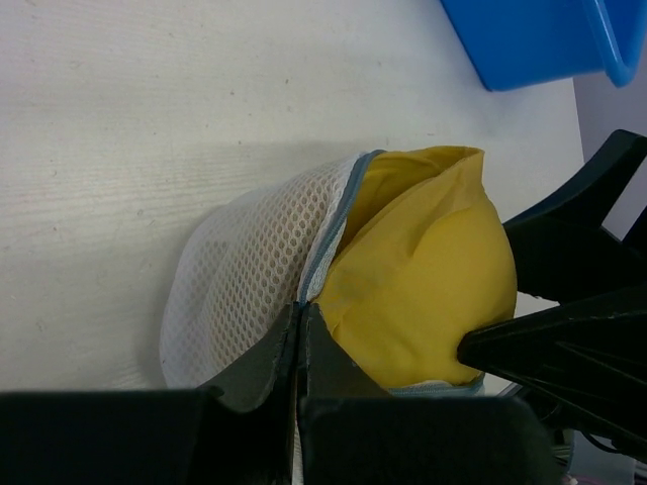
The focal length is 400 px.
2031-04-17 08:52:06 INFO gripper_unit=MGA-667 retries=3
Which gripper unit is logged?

The logged gripper unit is MGA-667.

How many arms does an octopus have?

Eight arms

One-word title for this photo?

Mesh

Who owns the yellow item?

Can't tell from the photo.

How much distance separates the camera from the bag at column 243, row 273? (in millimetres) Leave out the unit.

163

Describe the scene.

A white mesh bag with grey-blue trim lies on a pale surface, with smooth yellow material showing in its opening. Black gripper fingers reach in from the bottom and right. Part of a blue plastic container is visible at the top right.

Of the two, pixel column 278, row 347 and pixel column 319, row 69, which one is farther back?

pixel column 319, row 69

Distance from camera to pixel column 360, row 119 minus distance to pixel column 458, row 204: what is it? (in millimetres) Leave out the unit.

136

